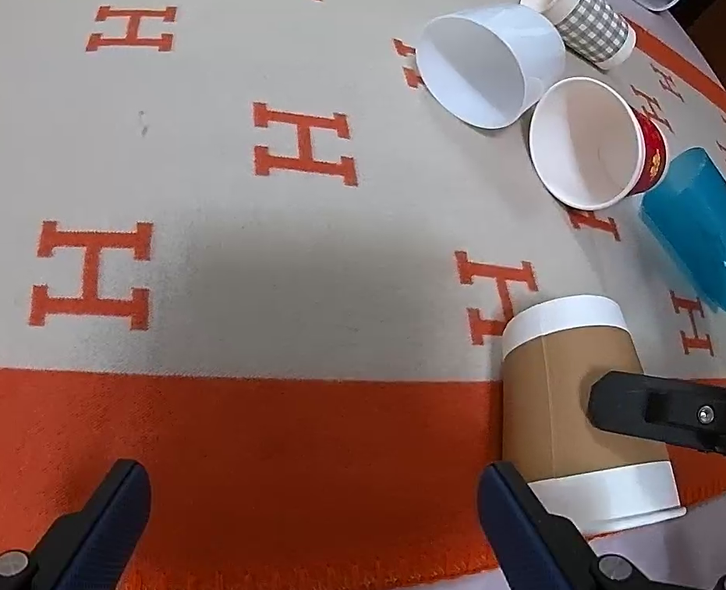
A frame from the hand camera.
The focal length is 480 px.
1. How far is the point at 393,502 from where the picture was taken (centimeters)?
16.1
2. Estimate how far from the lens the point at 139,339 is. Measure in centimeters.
15.1
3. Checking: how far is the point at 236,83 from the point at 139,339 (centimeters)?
13.2
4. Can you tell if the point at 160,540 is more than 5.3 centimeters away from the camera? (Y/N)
Y
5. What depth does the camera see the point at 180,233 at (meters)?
0.171
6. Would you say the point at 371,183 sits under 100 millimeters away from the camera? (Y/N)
N
